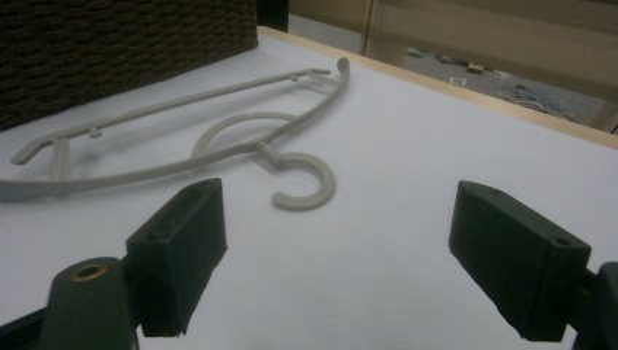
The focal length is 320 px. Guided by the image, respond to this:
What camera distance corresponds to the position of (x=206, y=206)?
85mm

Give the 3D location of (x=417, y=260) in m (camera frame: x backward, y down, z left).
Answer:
(-0.221, 0.060, -0.076)

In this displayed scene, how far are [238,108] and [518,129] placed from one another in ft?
1.080

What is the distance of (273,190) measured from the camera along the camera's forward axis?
0.269m

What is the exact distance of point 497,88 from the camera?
2.035m

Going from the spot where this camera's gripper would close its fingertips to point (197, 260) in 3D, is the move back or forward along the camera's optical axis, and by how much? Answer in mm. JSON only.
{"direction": "back", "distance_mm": 33}

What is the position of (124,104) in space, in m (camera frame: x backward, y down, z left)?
(-0.369, -0.082, 0.215)

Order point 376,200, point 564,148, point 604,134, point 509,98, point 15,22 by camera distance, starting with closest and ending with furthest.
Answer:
point 376,200
point 15,22
point 564,148
point 604,134
point 509,98

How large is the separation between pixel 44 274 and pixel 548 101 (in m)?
2.390

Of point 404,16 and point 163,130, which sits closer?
point 163,130

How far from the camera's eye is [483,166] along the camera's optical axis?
307 millimetres

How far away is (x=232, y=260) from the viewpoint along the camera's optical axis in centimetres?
21.4

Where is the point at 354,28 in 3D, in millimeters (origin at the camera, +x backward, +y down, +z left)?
(-1752, -810, -258)

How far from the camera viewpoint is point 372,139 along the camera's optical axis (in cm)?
33.6

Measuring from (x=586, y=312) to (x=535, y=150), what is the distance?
1.081 feet

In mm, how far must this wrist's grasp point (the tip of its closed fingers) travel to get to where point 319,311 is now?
108

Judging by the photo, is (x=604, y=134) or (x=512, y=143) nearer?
(x=512, y=143)

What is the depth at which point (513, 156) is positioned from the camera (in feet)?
1.064

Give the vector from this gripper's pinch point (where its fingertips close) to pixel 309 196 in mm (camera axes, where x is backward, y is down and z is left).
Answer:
(-150, 11, 8)

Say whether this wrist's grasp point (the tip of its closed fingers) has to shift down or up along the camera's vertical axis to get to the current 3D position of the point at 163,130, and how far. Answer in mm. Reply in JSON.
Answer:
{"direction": "up", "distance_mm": 53}

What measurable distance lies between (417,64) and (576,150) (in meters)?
2.059

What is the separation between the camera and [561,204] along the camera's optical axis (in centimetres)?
27.1

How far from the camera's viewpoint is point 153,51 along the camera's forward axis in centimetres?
40.0

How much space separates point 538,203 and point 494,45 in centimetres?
142.6

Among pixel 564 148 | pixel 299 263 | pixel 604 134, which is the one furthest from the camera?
pixel 604 134

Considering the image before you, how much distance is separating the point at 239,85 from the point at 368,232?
0.838 ft

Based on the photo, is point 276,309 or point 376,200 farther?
point 376,200
